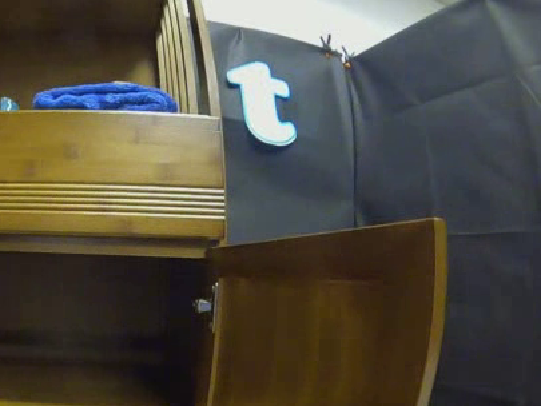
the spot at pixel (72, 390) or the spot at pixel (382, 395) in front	the spot at pixel (382, 395)
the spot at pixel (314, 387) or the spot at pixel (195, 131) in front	the spot at pixel (314, 387)
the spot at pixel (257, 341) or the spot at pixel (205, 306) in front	the spot at pixel (257, 341)
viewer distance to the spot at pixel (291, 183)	46.8 in
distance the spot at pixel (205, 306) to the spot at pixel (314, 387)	6.9 in
